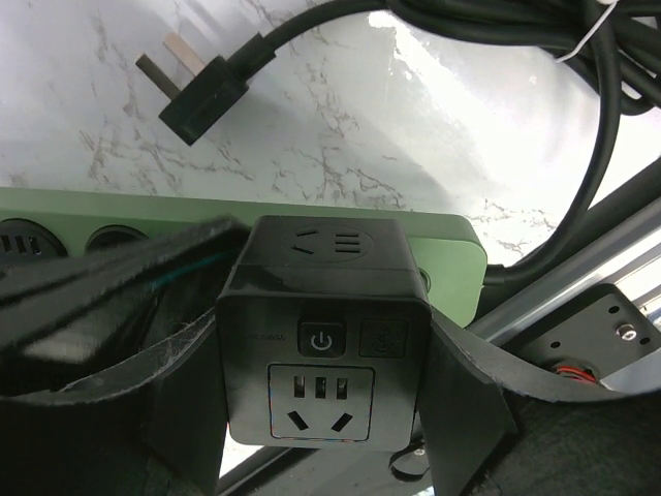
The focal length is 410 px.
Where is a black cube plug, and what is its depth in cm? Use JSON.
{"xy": [322, 331], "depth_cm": 11.0}
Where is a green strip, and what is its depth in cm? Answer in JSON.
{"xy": [115, 207], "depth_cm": 17.3}
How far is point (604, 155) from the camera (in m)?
0.166
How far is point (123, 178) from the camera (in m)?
0.208
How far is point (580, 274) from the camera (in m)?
0.244
